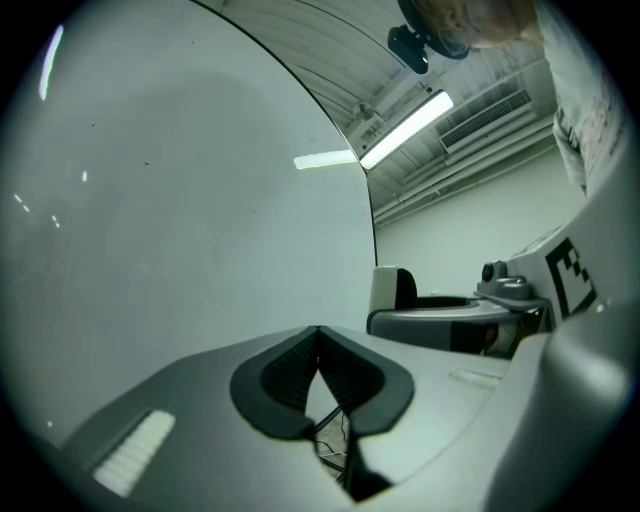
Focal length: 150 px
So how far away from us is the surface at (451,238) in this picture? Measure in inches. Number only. 58.2
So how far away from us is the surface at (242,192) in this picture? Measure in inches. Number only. 5.8
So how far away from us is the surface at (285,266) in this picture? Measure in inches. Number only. 7.3
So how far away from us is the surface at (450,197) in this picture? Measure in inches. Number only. 59.4
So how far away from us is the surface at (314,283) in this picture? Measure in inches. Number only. 9.0
